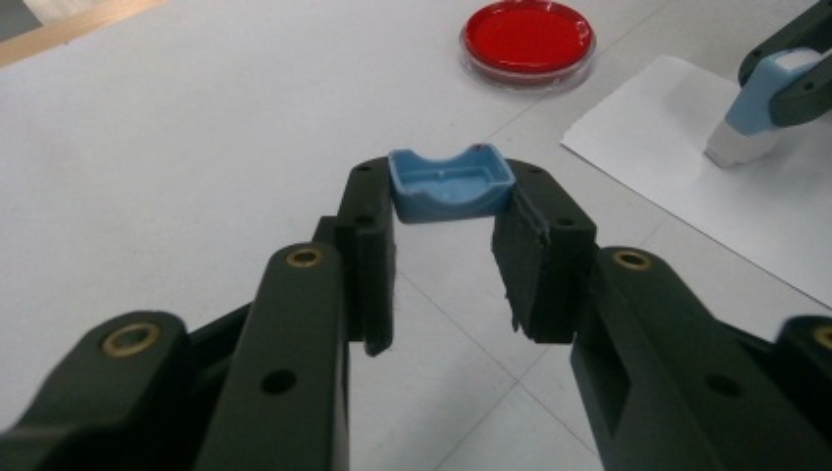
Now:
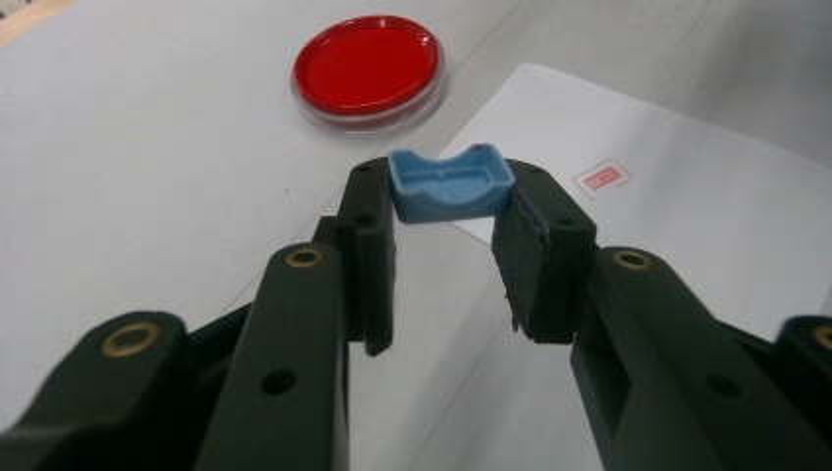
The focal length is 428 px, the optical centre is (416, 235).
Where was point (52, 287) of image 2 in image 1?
[252, 164]
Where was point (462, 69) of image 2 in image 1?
[605, 53]
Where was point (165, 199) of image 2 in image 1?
[345, 114]
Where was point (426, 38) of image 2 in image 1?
[581, 23]
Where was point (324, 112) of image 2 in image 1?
[485, 64]
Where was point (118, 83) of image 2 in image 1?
[300, 22]
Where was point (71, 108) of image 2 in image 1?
[261, 36]
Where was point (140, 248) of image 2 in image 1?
[324, 146]
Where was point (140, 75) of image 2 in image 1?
[318, 18]
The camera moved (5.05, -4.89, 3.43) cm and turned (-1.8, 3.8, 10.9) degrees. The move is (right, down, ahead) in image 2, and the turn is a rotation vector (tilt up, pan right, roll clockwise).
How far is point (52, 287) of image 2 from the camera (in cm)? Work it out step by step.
In image 1: (252, 164)
Lens distortion: small
Without the rotation = (252, 164) rotated by (1.8, -3.8, -10.9) degrees = (206, 184)
Shift in x = 206 − 52 = 154 px
Pixels from centre = 206 − 416 = -210 px
Depth = (focal length × move right − pixels from centre × move ahead) / shift = (428 × 5.05 − (-210) × 3.43) / 154 = (2161.4 − (-720.3)) / 154 = 2881.7 / 154 = 18.7 cm
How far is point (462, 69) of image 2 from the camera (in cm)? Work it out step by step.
In image 1: (605, 53)
Lens distortion: small
Without the rotation = (605, 53) rotated by (1.8, -3.8, -10.9) degrees = (536, 12)
Shift in x = 536 − 462 = 74 px
Pixels from centre = 536 − 416 = 120 px
Depth = (focal length × move right − pixels from centre × move ahead) / shift = (428 × 5.05 − 120 × 3.43) / 74 = (2161.4 − 411.6) / 74 = 1749.8 / 74 = 23.6 cm
